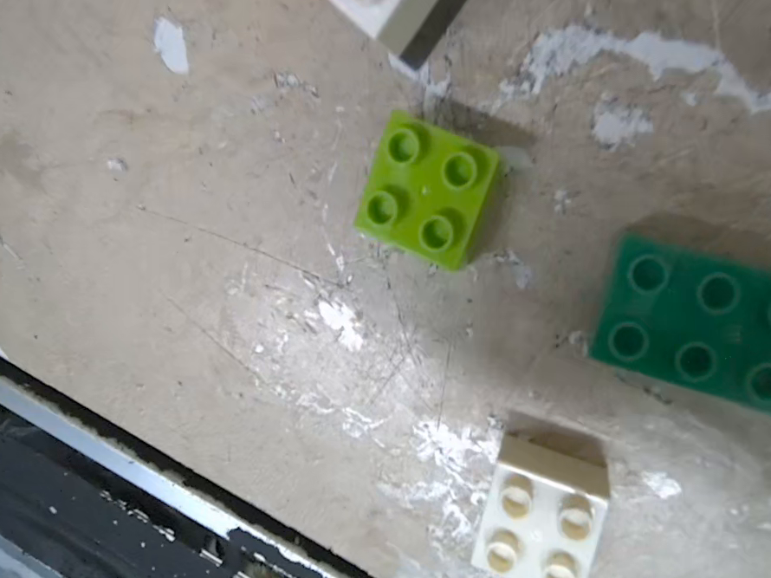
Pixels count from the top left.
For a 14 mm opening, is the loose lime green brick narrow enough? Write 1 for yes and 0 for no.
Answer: 0
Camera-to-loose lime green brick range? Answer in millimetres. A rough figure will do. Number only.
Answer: 155
